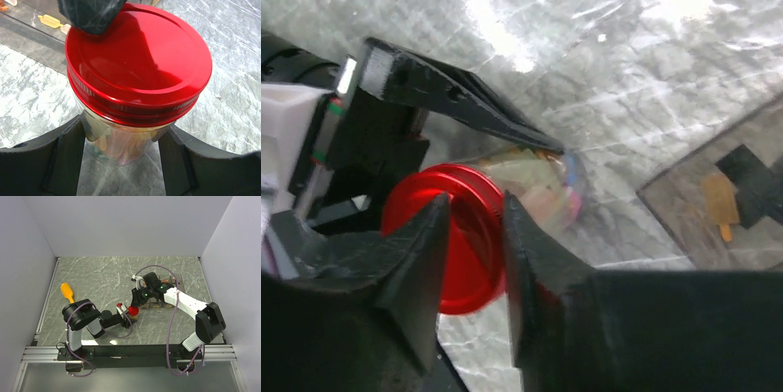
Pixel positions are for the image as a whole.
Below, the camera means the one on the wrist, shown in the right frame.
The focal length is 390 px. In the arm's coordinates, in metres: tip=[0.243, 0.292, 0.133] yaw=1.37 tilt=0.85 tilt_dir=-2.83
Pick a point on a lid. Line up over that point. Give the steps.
Lid: at (462, 255)
Where the gripper would land: (477, 201)
Offset right in the picture ≈ -0.006 m
Offset up in the picture ≈ -0.024 m
Picture right, in the arm's axes = (cos(yaw), sin(yaw)) = (cos(1.37), sin(1.37)) = (0.199, 0.980)
Picture up, in the arm's axes = (-sin(yaw), cos(yaw)) = (-0.980, 0.199)
Move = offset right · picture right + offset up · picture up = -0.006 · (0.199, 0.980) + (-0.024) · (-0.980, 0.199) = (0.022, -0.011) m
New position = tip + move = (0.243, 0.292) + (0.022, -0.011) = (0.265, 0.281) m
Length of the move = √(0.022² + (-0.011)²) = 0.025 m
Lined up already (within 0.02 m)? 0.025 ≥ 0.02, so no
